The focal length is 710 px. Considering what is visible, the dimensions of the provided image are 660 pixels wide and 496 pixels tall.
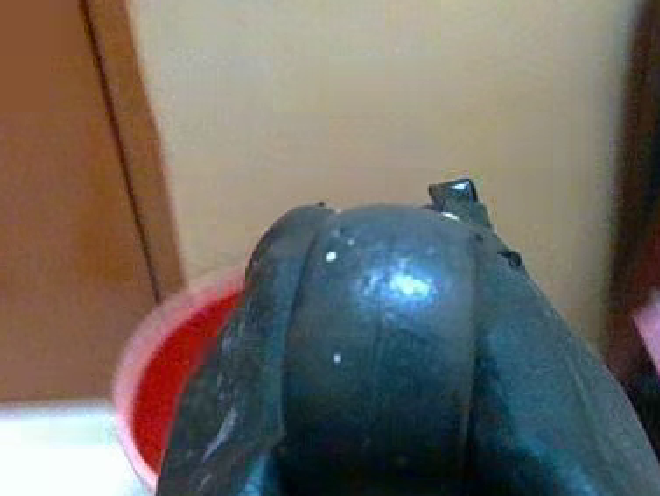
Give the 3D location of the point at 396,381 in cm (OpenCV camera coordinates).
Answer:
(0.5, 1.1, 6.0)

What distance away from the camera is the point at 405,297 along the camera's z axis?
62 mm

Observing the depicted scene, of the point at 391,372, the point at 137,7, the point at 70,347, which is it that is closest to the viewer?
the point at 391,372

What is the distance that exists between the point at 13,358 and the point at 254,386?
35.22 inches

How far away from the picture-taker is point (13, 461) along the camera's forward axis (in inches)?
36.69

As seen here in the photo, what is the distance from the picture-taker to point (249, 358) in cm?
6.7

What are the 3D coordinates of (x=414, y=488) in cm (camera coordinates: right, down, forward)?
(0.7, 2.0, 6.1)

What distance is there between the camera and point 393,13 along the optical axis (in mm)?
584

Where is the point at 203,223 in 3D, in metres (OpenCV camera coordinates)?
(-0.132, -0.027, 0.751)

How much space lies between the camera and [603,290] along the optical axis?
2.820ft

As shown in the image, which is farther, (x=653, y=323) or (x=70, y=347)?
(x=70, y=347)

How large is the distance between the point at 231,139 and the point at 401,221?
62.2cm

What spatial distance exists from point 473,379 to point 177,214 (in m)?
0.70

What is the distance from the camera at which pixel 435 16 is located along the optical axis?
588 mm

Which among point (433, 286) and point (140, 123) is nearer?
point (433, 286)

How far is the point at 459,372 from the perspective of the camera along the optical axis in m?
0.06

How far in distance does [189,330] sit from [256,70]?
0.28 metres

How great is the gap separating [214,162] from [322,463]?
65.1cm

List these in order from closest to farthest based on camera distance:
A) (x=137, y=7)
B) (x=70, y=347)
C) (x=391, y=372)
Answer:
(x=391, y=372)
(x=137, y=7)
(x=70, y=347)

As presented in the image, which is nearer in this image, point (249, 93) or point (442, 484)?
point (442, 484)

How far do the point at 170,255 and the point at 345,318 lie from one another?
2.403 feet

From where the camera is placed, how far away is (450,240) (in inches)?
2.69

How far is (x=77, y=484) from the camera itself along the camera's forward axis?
90.8 centimetres
